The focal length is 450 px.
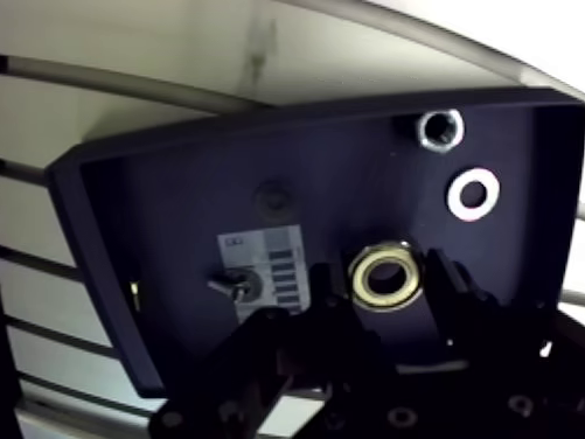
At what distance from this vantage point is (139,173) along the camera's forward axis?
0.583 feet

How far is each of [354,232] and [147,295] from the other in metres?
0.099

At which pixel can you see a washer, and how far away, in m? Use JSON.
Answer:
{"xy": [472, 193], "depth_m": 0.181}

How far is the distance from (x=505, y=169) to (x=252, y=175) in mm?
107

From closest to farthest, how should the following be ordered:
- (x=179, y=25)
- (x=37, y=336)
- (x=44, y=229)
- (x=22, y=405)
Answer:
(x=179, y=25)
(x=44, y=229)
(x=37, y=336)
(x=22, y=405)

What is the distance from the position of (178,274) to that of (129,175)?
2.01 inches

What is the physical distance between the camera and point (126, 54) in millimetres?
161

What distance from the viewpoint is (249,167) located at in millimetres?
178

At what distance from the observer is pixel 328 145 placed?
0.570ft

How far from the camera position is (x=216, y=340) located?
0.710ft

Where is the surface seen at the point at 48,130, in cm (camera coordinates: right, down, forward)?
(-10.8, -4.0, 17.5)

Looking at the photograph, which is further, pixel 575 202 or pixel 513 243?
pixel 513 243

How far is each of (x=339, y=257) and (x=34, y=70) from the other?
161 mm

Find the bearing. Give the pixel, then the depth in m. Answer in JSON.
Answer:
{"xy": [384, 274], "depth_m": 0.185}

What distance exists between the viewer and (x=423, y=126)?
15.8 centimetres

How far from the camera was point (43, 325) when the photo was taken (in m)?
0.225

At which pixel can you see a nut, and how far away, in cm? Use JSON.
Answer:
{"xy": [440, 127], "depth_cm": 16.3}

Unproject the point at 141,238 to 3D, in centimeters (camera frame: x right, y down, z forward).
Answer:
(-6.6, 0.8, 19.0)

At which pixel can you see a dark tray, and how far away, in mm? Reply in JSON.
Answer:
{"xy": [166, 199], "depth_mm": 183}

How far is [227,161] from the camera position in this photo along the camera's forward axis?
17.6 centimetres

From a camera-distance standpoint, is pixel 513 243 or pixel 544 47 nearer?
pixel 544 47
